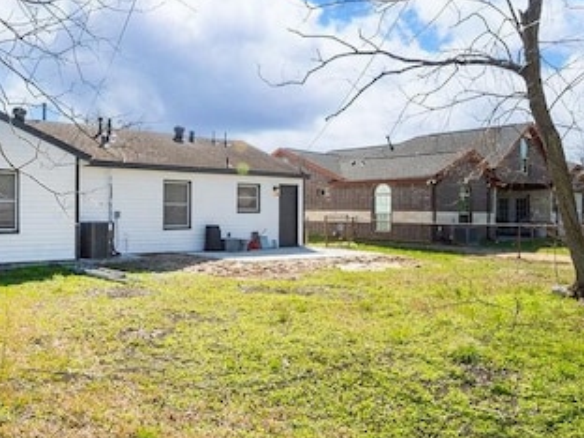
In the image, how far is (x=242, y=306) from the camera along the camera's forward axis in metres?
8.30

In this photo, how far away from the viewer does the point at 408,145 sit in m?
27.9

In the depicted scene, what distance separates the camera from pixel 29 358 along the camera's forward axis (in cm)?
540

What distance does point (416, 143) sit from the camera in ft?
90.3

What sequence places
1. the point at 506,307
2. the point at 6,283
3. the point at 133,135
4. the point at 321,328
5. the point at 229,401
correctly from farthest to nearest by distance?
1. the point at 133,135
2. the point at 6,283
3. the point at 506,307
4. the point at 321,328
5. the point at 229,401

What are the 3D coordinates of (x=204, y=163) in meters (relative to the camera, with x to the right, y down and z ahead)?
(-2.50, -1.56, 16.79)

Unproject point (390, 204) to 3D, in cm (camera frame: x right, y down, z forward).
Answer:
(377, -55, 2383)

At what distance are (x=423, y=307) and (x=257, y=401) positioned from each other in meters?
4.37

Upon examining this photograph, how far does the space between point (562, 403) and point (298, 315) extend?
3.51m

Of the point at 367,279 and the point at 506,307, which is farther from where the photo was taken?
the point at 367,279

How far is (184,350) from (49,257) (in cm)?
828

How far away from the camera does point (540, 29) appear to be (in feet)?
24.4

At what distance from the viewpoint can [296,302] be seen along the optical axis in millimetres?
8637

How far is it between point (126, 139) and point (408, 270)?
871 centimetres

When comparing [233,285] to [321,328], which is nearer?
[321,328]

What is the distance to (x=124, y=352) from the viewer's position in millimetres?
5773

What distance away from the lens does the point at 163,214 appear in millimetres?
15904

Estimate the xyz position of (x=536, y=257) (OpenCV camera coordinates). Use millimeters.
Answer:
(6792, 1071, 17426)

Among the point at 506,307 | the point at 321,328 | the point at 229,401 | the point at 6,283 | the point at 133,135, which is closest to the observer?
the point at 229,401

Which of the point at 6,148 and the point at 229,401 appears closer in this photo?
the point at 229,401

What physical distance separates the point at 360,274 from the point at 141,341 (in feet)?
22.7

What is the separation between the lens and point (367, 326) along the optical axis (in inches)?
281

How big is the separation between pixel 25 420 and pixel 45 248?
966 centimetres
